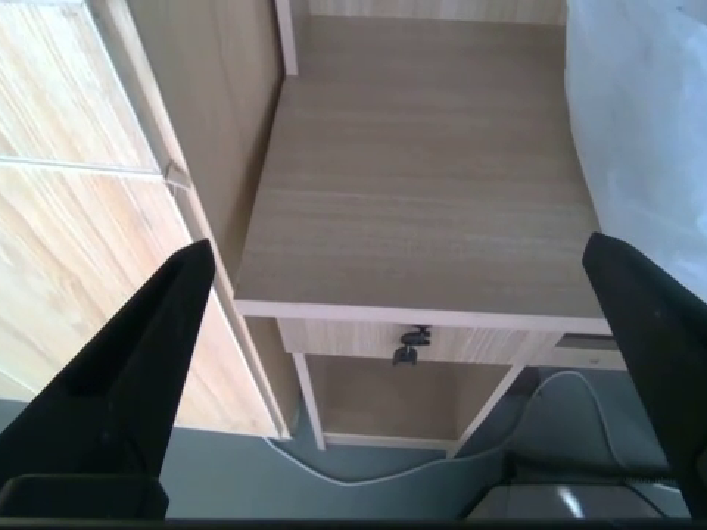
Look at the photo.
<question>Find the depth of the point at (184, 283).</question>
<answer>About 110 mm from the camera.</answer>
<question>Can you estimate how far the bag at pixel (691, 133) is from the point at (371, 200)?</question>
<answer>The distance is about 270 mm.</answer>
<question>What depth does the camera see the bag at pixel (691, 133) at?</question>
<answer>350 mm or so.</answer>
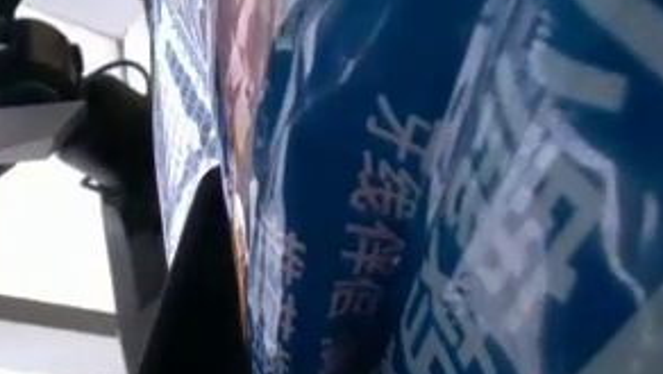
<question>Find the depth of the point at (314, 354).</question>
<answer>About 67 mm from the camera.</answer>
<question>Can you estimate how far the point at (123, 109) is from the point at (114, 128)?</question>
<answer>The distance is about 19 mm.</answer>
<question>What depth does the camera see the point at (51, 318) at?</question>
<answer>1805 mm or so.</answer>
